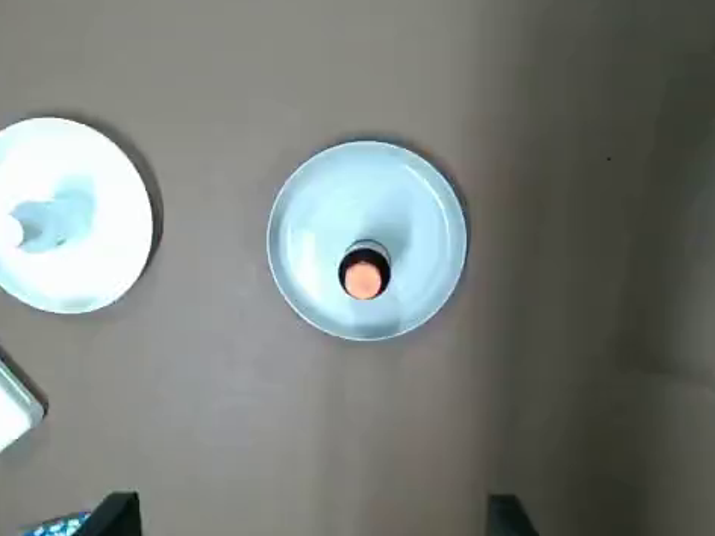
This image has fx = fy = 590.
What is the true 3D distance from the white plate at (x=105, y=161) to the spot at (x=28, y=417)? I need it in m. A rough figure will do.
0.27m
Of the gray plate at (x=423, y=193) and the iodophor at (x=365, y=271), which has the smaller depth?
the iodophor
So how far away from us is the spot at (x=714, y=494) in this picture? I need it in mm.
594mm
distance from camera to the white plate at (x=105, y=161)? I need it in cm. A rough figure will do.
55cm
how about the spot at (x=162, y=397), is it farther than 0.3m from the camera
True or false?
true
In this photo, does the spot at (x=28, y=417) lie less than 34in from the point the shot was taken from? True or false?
true
